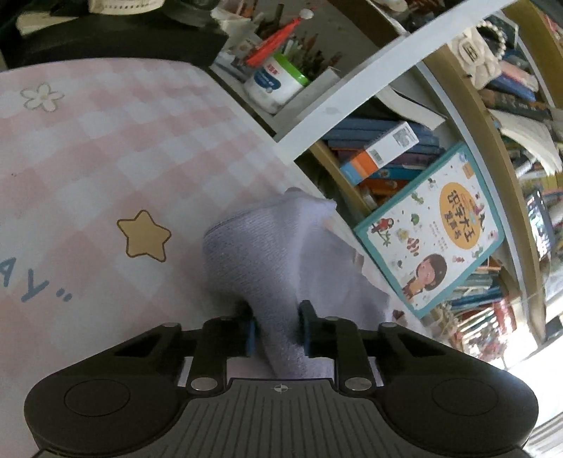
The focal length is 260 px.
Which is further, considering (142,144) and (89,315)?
(142,144)

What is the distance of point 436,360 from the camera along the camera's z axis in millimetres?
63

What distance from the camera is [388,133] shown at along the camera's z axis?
15.14 inches

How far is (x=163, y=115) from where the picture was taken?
210mm

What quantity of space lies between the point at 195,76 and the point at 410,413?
0.417m

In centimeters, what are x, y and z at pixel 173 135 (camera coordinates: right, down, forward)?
(-9.8, -9.7, 20.8)

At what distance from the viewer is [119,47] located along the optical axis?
0.595 feet

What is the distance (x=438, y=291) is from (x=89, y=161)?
56.9 centimetres

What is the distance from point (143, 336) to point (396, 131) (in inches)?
17.33

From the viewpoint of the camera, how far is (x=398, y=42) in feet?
0.926

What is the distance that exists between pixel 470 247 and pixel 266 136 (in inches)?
17.64

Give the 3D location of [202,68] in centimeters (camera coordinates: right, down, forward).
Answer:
(-13.8, -29.9, 36.5)

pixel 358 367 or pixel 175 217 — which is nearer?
pixel 358 367

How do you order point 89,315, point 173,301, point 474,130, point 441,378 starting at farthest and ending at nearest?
point 474,130
point 173,301
point 89,315
point 441,378

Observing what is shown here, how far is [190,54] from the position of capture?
11.94 inches

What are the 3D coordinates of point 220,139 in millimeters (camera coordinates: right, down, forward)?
(-68, -115, 269)

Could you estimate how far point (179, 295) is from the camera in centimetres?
13.6

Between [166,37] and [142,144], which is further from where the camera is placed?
[166,37]

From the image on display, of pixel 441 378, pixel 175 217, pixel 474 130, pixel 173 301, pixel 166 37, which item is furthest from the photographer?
pixel 474 130

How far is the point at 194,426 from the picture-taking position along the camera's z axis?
4.5 cm

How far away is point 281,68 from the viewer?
39.0 cm

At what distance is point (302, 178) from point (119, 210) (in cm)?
30.5

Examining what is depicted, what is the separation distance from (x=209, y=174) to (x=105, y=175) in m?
0.100
